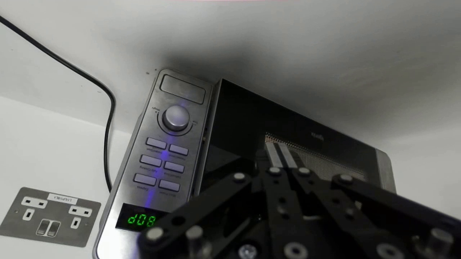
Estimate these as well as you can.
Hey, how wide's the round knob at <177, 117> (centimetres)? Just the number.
3
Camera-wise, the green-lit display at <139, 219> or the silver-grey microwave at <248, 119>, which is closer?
green-lit display
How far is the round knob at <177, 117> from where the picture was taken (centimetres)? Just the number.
30
